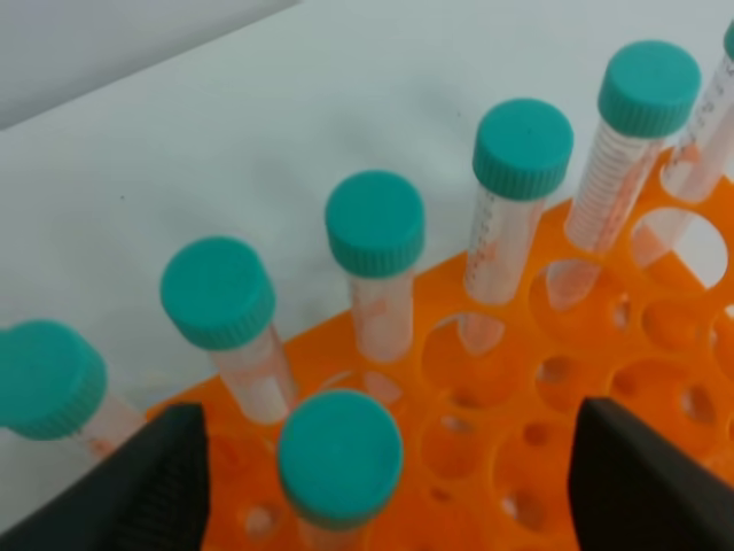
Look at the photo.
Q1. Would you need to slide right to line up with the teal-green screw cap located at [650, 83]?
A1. Yes.

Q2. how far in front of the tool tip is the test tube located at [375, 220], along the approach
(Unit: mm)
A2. 36 mm.

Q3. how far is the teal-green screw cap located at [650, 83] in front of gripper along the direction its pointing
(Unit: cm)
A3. 5.9 cm.

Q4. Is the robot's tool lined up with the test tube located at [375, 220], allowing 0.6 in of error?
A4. No.

